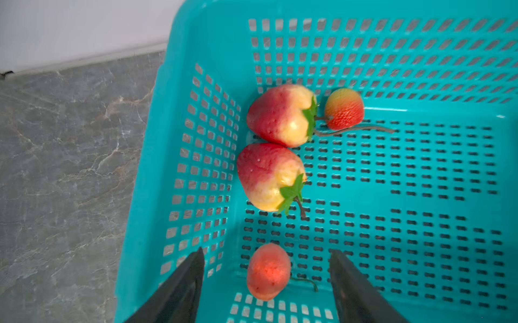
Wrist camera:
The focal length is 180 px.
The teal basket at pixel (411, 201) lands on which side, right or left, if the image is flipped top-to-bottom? right
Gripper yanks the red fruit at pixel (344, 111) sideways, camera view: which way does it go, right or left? left
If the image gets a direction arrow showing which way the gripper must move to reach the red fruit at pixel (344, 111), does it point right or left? right
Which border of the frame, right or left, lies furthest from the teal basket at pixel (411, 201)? left
